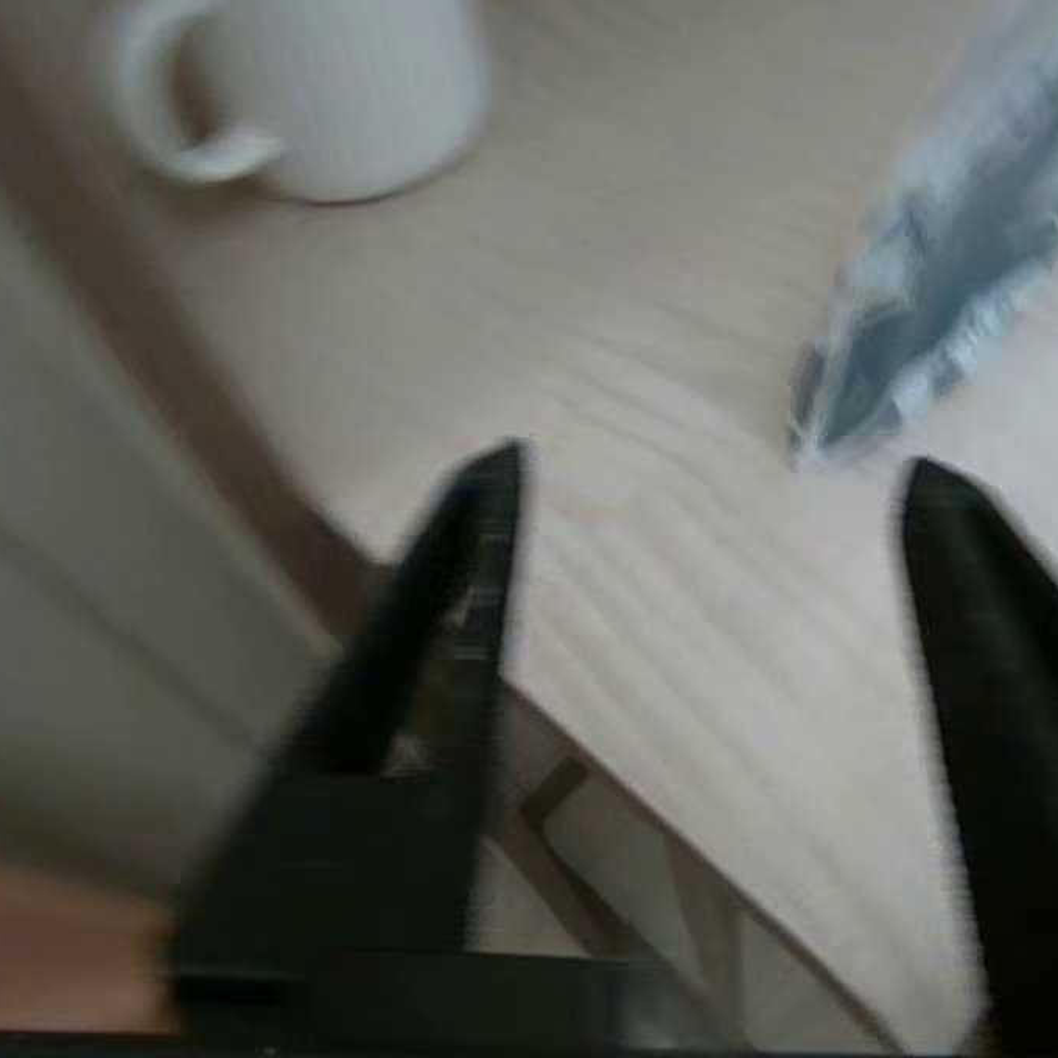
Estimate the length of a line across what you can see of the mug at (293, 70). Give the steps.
True size ~ 11.6 cm
Opposite edges: (105, 70), (487, 70)
Size in the image = 487 - 105 = 382 px
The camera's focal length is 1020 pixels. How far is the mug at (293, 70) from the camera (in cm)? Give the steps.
Distance from the camera = focal length * true size / size in the image = 1020 * 11.6 / 382 = 31.0 cm
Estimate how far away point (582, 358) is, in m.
0.287
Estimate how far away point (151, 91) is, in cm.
27.7
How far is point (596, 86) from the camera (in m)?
0.354
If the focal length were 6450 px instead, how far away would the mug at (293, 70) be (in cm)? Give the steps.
Distance from the camera = focal length * true size / size in the image = 6450 * 11.6 / 382 = 195.9 cm
